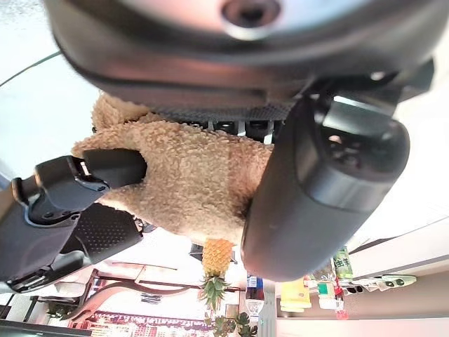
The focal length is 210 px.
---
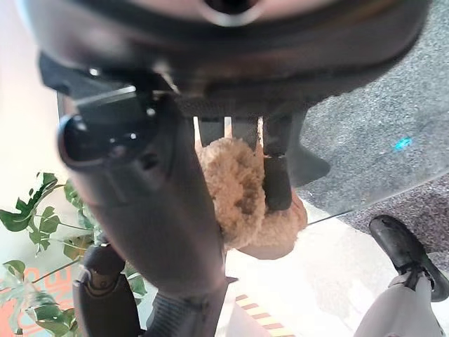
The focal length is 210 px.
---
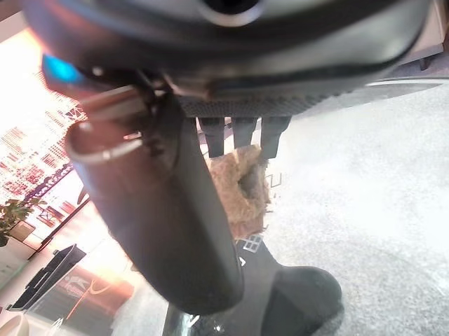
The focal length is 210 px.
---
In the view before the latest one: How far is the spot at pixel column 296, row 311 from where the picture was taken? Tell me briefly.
Roughly 73.6 centimetres.
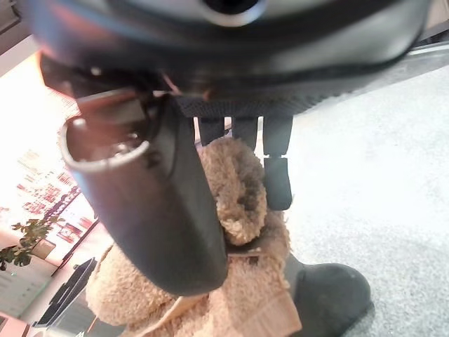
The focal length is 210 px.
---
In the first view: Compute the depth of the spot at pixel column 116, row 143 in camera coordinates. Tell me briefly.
Somewhere near 10.4 centimetres.
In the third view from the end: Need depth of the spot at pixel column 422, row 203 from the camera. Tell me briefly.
Approximately 45.9 centimetres.
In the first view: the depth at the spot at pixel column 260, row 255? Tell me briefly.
About 8.8 centimetres.
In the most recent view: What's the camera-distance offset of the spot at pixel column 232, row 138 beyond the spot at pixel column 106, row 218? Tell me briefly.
The spot at pixel column 232, row 138 sits 4.6 centimetres further back.
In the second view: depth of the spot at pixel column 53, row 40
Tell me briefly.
It's roughly 4.2 centimetres from the lens.
